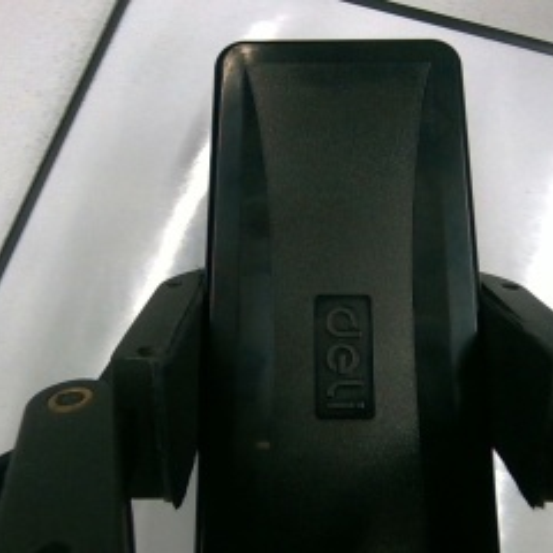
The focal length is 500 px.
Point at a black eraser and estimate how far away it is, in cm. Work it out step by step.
Position in the image: (339, 289)
Endpoints: (208, 297), (475, 297)
Apparent size = 475 - 208 = 267 px
Physical size ~ 4.3 cm
Distance from the camera = focal length * physical size / apparent size = 500 * 4.3 / 267 = 8.1 cm
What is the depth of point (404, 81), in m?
0.088
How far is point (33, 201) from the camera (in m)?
0.128
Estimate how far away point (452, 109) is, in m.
0.086
